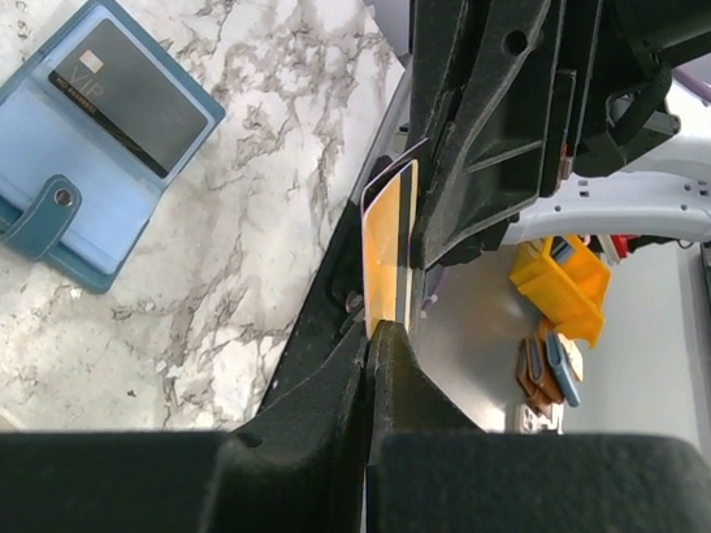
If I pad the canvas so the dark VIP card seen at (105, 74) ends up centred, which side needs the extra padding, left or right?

left

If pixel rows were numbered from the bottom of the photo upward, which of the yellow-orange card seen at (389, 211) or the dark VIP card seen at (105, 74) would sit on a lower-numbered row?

the yellow-orange card

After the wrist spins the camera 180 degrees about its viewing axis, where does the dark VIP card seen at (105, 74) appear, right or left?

right

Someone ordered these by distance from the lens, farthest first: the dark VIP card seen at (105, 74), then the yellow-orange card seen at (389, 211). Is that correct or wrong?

correct

